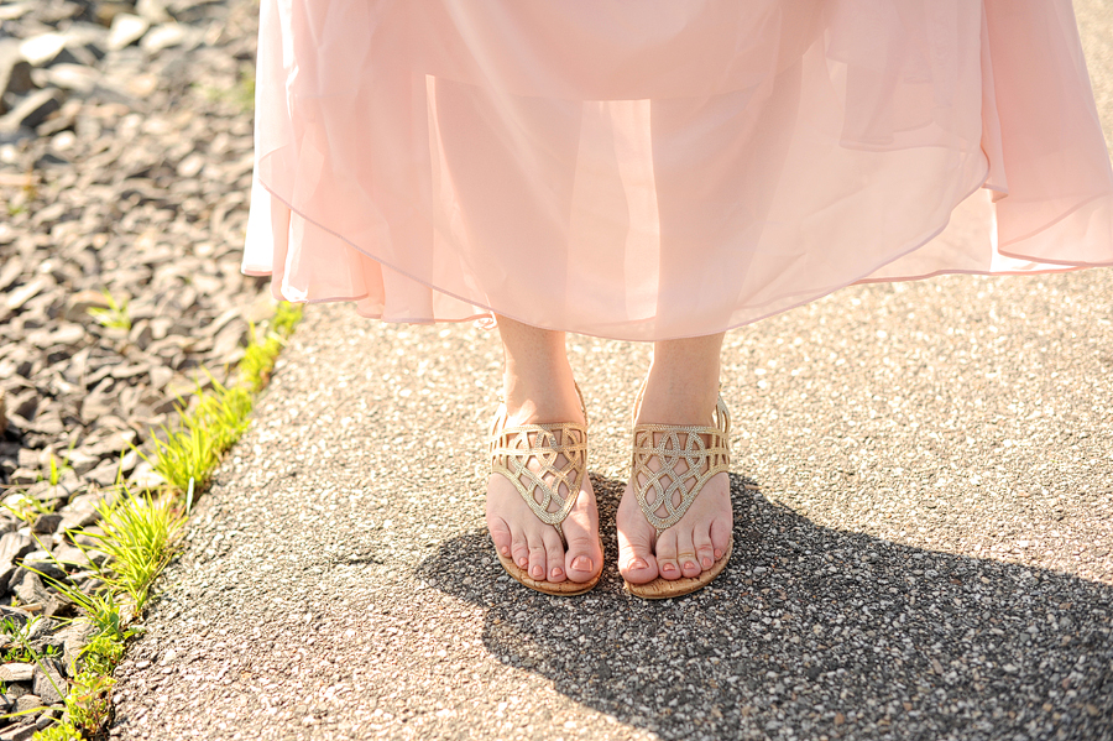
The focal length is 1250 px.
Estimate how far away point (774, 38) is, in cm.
89.4
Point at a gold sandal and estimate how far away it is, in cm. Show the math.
Location: (678, 484)
Edges: (665, 598), (683, 427)
Size in pixels = √((683 - 665)² + (598 - 427)²) = 172 px
Actual size ≈ 14.5 cm
Depth = focal length × actual size / size in pixels = 1250 × 14.5 / 172 = 105.4 cm
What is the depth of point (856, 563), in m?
1.045
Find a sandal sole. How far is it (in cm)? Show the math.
Location: (680, 583)
Edges: (636, 596), (730, 558)
Size in pixels = √((730 - 636)² + (596 - 558)²) = 101 px
Actual size ≈ 8.3 cm
Depth = focal length × actual size / size in pixels = 1250 × 8.3 / 101 = 102.7 cm
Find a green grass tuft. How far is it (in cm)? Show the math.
Location: (139, 543)
Edges: (114, 629), (152, 495)
Size in pixels = √((152 - 114)² + (629 - 495)²) = 139 px
Actual size ≈ 12.6 cm
Depth = focal length × actual size / size in pixels = 1250 × 12.6 / 139 = 113.3 cm
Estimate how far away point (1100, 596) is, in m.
0.980
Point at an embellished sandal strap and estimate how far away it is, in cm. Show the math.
Location: (544, 462)
Edges: (503, 405), (565, 542)
Size in pixels = √((565 - 503)² + (542 - 405)²) = 150 px
Actual size ≈ 12.9 cm
Depth = focal length × actual size / size in pixels = 1250 × 12.9 / 150 = 107.5 cm
